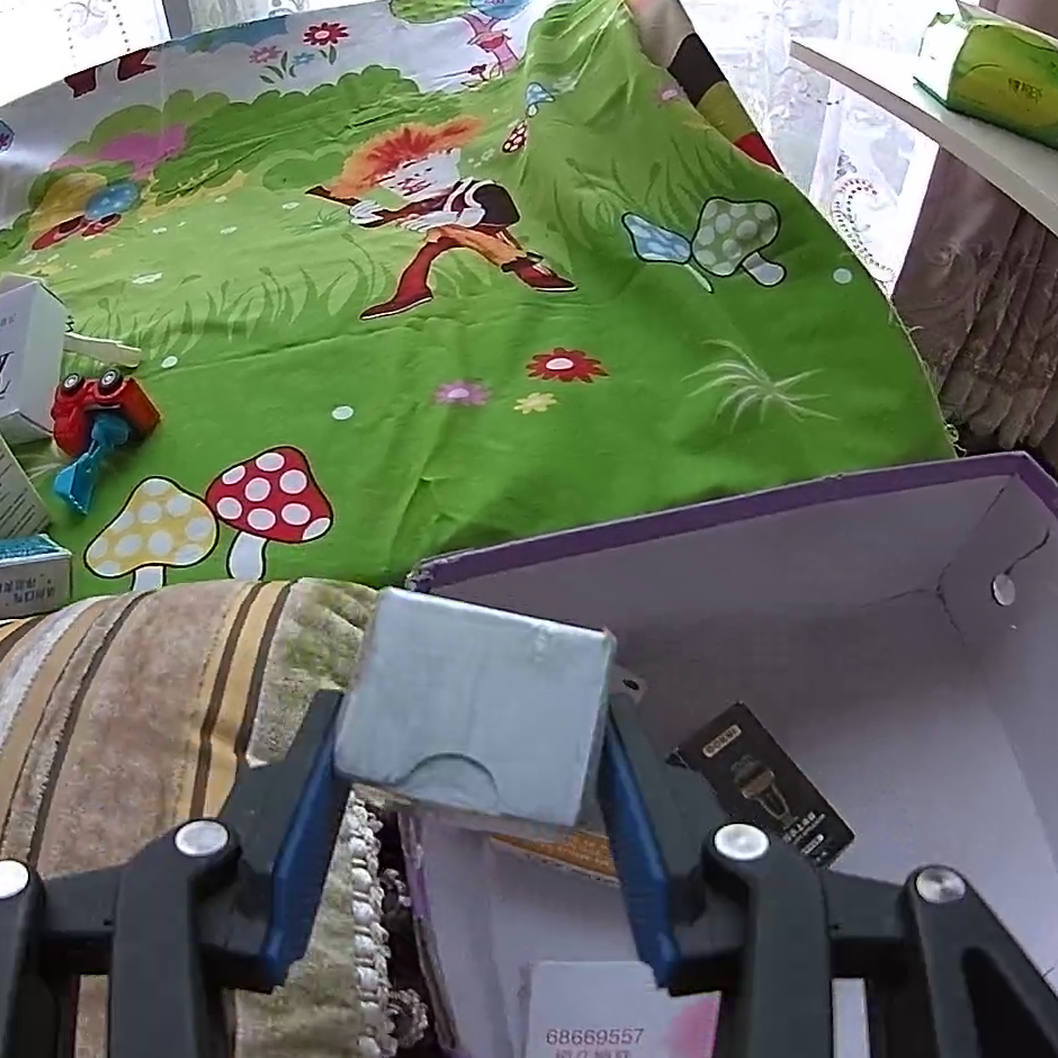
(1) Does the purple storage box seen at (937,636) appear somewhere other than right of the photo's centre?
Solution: no
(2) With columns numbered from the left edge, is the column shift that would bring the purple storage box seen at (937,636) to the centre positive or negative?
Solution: negative
